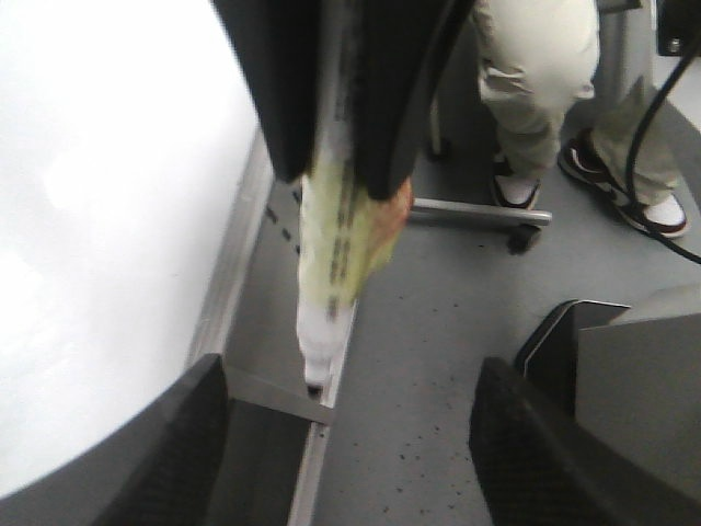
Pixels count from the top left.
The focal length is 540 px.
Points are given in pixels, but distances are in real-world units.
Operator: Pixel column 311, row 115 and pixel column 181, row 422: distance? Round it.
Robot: About 7 centimetres
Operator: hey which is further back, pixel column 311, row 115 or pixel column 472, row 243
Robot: Pixel column 472, row 243
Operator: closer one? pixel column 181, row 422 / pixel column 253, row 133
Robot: Pixel column 181, row 422
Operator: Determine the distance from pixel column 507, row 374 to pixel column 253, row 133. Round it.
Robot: About 22 centimetres
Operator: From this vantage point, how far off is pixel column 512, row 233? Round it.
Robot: About 107 centimetres
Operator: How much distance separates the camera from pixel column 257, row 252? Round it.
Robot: About 29 centimetres
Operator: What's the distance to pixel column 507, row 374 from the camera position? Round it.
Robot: About 10 centimetres
